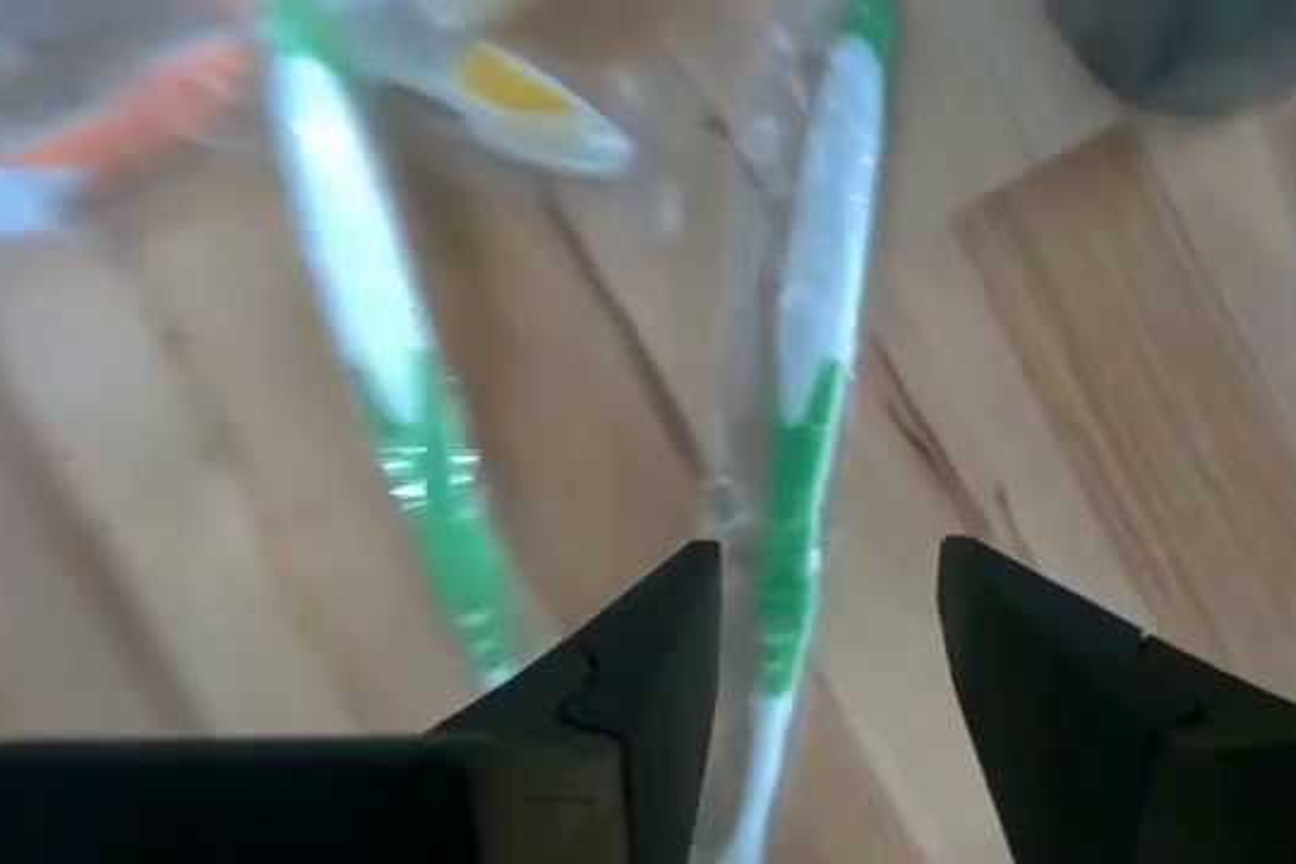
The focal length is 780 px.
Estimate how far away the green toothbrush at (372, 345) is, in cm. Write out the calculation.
Real span ≈ 1.5 cm
Endpoints: (341, 355), (430, 327)
Apparent span = √((430 − 341)² + (355 − 327)²) = 93 px
Distance = focal length × real span / apparent span = 780 × 1.5 / 93 = 12.6 cm
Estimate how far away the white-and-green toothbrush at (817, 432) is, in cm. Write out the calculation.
Real span ≈ 1.2 cm
Endpoints: (773, 427), (842, 436)
Apparent span = √((842 − 773)² + (436 − 427)²) = 70 px
Distance = focal length × real span / apparent span = 780 × 1.2 / 70 = 13.4 cm
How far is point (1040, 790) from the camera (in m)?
0.075
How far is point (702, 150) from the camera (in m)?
0.130
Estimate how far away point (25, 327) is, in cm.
16.4
